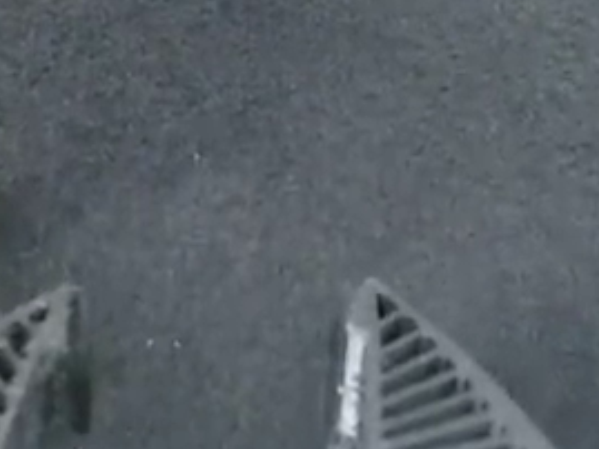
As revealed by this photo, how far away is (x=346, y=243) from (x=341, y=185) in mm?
12

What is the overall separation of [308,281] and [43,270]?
0.05 m

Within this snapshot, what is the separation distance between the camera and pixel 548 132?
21.0 cm

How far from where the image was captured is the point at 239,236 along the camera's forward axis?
0.636 feet

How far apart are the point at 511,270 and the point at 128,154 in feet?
0.25

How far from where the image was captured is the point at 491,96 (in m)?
0.21

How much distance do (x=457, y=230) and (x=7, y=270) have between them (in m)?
0.09

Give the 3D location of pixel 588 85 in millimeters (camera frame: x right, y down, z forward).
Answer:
(58, -29, 216)

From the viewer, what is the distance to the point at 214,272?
7.48 inches

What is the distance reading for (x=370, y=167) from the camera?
203 mm

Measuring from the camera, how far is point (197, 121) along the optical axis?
20.4 centimetres

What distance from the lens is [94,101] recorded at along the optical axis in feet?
0.67

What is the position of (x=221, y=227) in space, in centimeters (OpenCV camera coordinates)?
(-1.5, 0.1, 19.4)

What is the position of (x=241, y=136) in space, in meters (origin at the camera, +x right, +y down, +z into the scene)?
(-0.011, -0.018, 0.203)

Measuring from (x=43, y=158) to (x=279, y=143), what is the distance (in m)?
0.05

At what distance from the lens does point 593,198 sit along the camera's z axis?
0.20 meters

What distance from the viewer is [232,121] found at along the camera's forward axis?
0.20 metres

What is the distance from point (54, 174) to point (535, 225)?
9.2cm
